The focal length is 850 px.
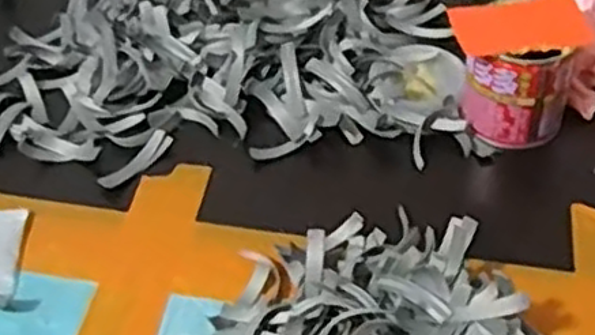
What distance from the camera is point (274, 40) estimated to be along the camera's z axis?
23.08 inches

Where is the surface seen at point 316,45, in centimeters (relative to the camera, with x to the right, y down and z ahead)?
(1.3, -8.3, 58.6)

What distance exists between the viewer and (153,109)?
578 mm

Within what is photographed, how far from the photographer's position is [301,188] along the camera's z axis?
532 millimetres

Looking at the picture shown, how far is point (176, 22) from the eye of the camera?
62.0 cm

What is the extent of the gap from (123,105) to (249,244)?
0.15m

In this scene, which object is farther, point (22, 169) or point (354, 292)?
point (22, 169)

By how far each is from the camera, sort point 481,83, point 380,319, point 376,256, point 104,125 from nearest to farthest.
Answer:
point 380,319, point 376,256, point 481,83, point 104,125

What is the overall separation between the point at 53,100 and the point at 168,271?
184 mm

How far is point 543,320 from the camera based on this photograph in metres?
0.45

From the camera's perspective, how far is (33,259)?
19.39 inches

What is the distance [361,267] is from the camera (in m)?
0.47

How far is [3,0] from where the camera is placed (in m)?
0.71

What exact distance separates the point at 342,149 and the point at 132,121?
143mm

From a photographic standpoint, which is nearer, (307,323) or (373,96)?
(307,323)

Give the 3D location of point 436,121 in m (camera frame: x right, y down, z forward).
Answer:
(0.090, -0.029, 0.549)

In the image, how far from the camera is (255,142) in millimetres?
555

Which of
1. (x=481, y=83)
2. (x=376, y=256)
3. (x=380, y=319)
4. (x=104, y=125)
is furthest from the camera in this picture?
(x=104, y=125)

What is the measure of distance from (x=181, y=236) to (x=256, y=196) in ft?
0.18

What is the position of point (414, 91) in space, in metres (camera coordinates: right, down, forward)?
(0.078, -0.050, 0.568)

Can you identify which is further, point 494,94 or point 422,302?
point 494,94

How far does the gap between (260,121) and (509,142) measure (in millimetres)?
162

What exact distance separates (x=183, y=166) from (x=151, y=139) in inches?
1.24
